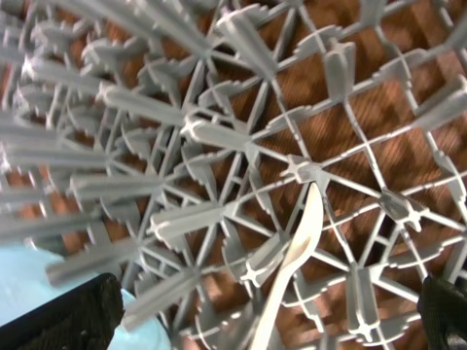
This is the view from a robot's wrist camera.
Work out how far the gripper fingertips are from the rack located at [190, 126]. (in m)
Approximately 0.09 metres.

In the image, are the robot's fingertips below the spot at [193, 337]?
No.

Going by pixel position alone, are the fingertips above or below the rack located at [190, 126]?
Below.

